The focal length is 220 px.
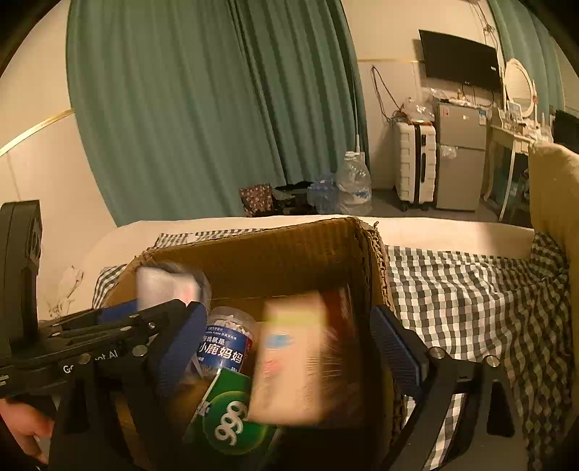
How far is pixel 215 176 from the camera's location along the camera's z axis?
1.331 metres

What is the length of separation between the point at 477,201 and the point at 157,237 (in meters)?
1.992

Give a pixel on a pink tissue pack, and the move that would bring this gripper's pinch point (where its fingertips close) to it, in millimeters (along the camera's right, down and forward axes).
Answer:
(304, 358), offset (10, 49, 21)

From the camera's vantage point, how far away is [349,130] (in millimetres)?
1730

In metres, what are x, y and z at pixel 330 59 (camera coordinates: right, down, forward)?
(0.345, -1.541, 1.375)

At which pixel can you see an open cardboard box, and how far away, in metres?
(274, 249), 0.221 metres

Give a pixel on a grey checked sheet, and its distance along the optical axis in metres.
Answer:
[470, 290], 0.217 metres

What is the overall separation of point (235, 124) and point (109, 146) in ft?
3.564

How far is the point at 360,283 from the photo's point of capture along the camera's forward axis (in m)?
0.213

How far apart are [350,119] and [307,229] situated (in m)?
1.868

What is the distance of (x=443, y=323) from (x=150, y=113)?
4.300 ft

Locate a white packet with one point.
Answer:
(167, 286)

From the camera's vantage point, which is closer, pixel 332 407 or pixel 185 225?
pixel 332 407

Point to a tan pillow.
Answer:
[553, 202]

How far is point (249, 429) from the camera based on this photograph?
0.413ft

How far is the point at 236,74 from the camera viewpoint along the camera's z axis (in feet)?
4.695

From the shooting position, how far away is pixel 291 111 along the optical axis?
1.776 m

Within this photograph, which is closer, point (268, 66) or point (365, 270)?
point (365, 270)

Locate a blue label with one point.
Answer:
(226,344)

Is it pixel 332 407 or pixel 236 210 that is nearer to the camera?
pixel 332 407

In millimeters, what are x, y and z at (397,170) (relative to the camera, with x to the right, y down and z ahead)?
(814, -544, 1465)

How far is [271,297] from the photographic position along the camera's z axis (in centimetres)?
26.6

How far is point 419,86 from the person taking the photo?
3.989ft
